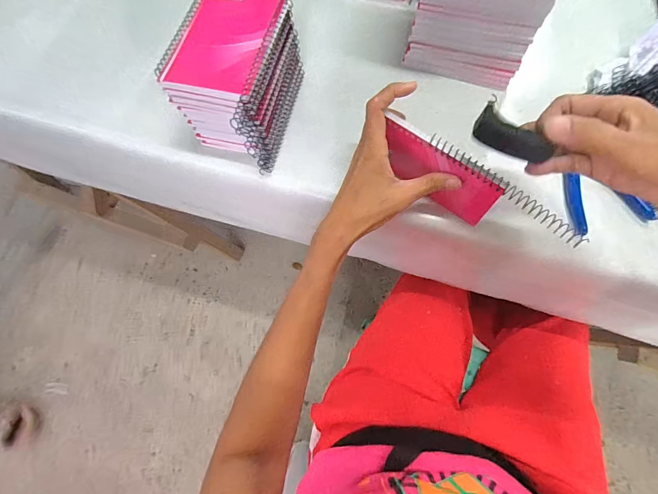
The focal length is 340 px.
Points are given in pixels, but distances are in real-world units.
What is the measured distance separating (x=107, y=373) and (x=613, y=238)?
124.4cm

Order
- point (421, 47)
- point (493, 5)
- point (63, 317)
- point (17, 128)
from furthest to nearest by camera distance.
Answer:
point (63, 317), point (17, 128), point (421, 47), point (493, 5)

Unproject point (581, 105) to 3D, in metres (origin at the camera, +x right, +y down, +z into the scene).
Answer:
(0.193, -0.108, 0.248)

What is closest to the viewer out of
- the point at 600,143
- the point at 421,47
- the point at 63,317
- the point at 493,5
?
the point at 600,143

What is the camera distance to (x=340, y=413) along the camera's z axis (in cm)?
43.4

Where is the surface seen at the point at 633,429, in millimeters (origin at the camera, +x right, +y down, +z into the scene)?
(851, 506, 941)

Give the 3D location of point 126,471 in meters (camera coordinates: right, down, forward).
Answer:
(-0.556, 0.617, 1.010)

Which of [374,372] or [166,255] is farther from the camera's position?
[166,255]

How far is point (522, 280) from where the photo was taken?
1.458 feet

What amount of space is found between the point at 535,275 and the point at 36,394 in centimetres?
127.9

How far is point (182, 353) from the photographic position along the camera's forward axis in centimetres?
108.2

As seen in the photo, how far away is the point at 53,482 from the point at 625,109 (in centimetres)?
140.2

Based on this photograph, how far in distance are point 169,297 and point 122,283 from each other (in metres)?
0.153

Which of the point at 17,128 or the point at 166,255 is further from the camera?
the point at 166,255

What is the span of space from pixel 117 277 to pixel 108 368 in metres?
0.270

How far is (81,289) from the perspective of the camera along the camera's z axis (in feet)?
3.712

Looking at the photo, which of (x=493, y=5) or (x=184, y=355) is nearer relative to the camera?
(x=493, y=5)

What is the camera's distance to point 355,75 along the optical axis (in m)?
0.430

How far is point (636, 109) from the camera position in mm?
228

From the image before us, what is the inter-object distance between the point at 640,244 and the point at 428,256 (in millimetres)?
217

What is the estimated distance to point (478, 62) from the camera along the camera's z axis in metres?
0.394

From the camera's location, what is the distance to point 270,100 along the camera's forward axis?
349mm

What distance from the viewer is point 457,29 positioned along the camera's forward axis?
14.50 inches
